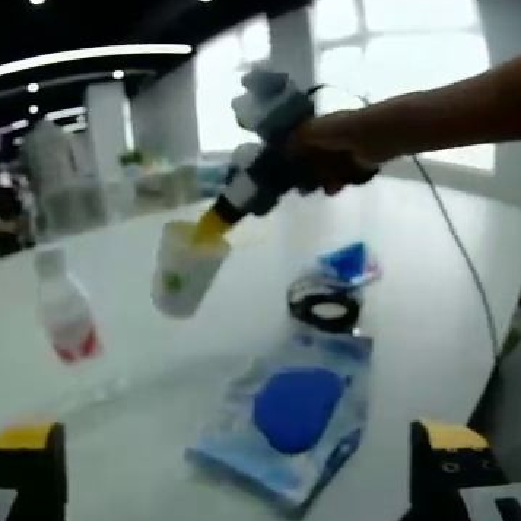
What's the grasp width for the paper cup, in centimetres?
Answer: 5.6 centimeters
